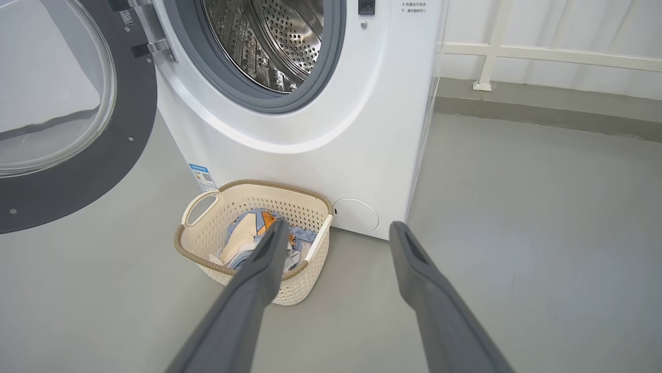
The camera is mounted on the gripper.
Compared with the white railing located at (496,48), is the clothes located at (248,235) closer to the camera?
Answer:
yes
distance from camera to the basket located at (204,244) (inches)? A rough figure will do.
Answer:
21 in
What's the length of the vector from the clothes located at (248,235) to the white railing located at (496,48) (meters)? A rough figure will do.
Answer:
1.05 m
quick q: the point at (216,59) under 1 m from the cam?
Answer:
yes
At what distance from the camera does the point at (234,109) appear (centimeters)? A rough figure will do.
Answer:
51 cm
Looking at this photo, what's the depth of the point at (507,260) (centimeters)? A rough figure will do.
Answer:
52 cm
